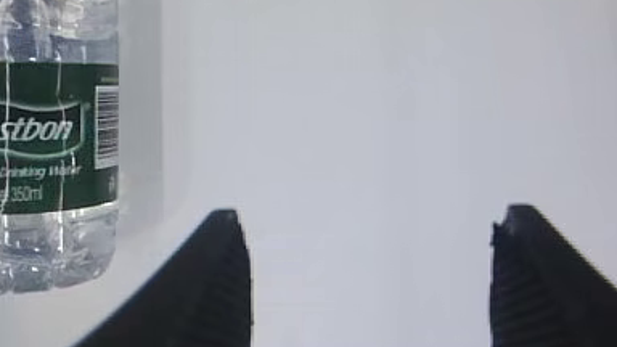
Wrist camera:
> Are my finger tips less than 9 centimeters off from the bottle? Return a boolean.
False
